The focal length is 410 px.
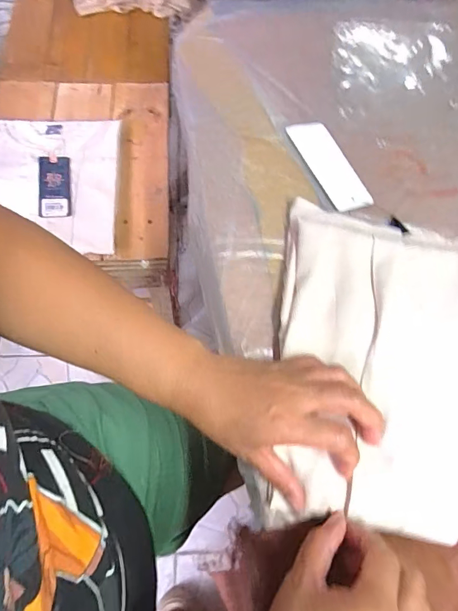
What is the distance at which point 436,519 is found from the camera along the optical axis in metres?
0.292

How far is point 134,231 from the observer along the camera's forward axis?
63.2 centimetres

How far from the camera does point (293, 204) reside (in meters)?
0.401

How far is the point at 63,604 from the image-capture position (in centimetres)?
23.0

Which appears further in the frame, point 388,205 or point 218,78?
point 218,78

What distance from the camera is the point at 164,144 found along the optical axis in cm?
69.5

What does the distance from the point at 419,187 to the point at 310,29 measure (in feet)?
0.831

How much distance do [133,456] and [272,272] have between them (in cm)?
23.1

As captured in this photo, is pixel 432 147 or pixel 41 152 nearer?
pixel 432 147

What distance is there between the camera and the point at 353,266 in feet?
1.171

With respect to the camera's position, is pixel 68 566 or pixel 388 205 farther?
pixel 388 205

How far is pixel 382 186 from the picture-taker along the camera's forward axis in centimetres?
44.3

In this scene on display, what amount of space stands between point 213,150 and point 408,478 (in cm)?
35.2

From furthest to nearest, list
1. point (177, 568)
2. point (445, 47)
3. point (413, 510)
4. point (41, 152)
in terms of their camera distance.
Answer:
point (177, 568) > point (41, 152) > point (445, 47) > point (413, 510)

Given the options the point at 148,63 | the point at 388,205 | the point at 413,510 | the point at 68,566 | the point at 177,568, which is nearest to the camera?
the point at 68,566

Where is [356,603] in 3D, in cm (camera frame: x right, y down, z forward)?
(6.8, 15.9, 22.0)

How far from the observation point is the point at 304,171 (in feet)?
1.455

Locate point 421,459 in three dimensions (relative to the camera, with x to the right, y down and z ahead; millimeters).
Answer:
(141, 113, 303)

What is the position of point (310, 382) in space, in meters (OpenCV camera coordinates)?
(0.057, 0.054, 0.290)

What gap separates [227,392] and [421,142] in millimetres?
375

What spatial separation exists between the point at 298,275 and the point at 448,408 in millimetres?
157

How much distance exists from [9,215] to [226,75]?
32.7 centimetres

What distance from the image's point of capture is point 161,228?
0.636 metres
